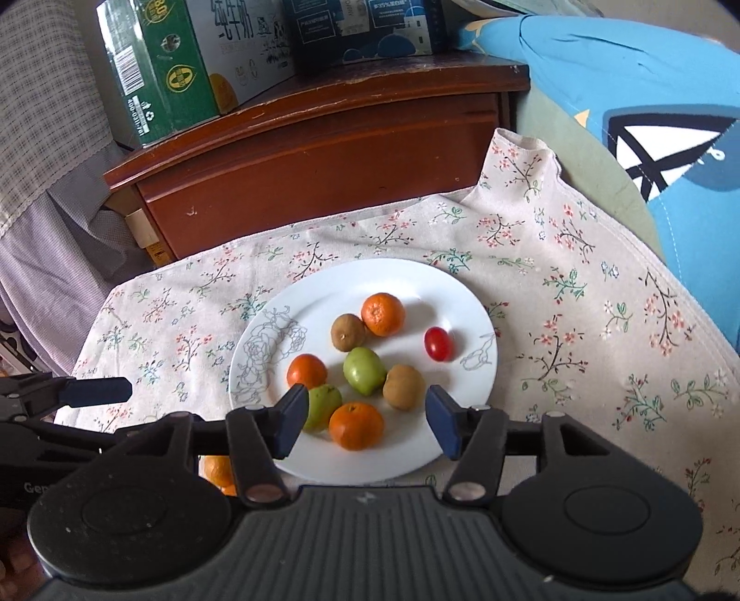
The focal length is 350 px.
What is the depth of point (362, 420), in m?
0.197
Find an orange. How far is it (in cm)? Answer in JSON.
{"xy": [356, 425], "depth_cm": 19.6}
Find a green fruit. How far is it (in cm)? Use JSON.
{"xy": [323, 407], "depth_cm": 21.2}
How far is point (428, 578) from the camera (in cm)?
3.7
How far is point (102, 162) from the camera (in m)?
0.477
